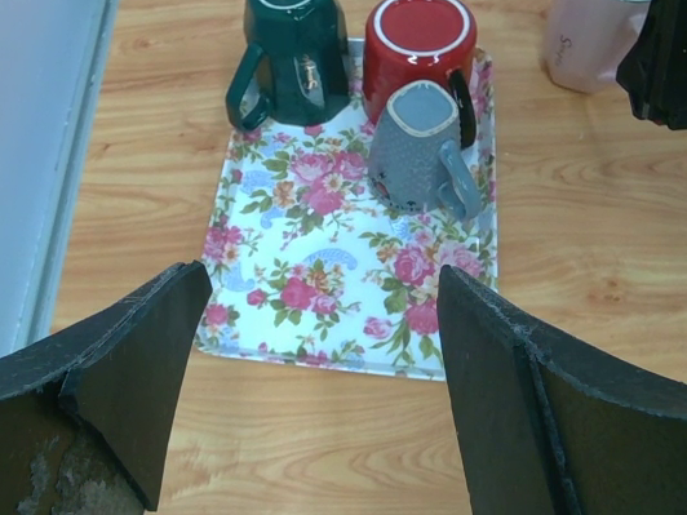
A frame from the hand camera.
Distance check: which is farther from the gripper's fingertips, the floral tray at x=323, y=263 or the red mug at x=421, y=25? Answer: red mug
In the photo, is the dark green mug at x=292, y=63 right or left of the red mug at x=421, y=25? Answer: left
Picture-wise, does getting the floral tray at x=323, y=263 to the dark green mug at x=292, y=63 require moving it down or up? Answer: up
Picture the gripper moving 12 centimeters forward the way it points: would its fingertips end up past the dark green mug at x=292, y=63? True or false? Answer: False
